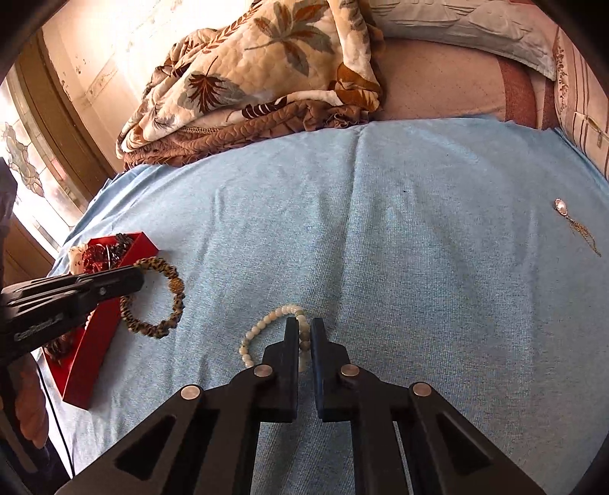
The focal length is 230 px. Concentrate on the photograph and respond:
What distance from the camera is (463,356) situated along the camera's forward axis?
0.336 feet

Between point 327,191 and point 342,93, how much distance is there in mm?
222

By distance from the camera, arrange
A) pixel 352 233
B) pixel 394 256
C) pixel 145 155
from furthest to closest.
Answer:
pixel 145 155, pixel 352 233, pixel 394 256

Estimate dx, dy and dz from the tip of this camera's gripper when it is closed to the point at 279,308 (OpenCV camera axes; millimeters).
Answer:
(-16, -4, 34)

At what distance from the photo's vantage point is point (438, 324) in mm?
121

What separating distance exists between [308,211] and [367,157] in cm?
10.8

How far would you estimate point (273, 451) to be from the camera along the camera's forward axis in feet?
0.333

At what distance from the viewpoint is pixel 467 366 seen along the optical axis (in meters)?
0.098

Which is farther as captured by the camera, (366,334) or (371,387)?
(366,334)

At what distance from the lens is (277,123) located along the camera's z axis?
36.1 centimetres

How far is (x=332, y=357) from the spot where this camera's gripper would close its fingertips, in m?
0.043

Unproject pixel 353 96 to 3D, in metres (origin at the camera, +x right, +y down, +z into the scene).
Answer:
(0.086, -0.268, 0.301)

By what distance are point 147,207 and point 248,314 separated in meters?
0.349

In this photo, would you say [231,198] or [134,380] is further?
[231,198]

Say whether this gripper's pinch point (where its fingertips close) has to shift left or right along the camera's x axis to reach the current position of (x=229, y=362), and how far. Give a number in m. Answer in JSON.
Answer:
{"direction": "left", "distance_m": 0.051}

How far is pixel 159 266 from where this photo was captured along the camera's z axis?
0.502 feet

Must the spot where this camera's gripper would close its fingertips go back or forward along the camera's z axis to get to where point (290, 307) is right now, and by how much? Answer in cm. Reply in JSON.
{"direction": "forward", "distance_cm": 3.0}

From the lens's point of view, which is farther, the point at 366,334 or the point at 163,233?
the point at 163,233

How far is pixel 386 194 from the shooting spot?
0.200m

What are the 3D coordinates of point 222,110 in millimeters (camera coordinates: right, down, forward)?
(-143, -280, 347)

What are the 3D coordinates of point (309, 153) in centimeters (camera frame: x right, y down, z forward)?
(1.2, -14.8, 29.2)

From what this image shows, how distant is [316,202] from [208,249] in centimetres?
11.9

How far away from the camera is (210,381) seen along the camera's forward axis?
0.142 metres

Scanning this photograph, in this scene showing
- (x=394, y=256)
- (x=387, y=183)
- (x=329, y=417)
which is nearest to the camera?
(x=329, y=417)

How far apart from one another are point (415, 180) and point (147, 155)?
27.57 inches

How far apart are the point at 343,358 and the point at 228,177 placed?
1.017ft

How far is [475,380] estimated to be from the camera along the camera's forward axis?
9.1cm
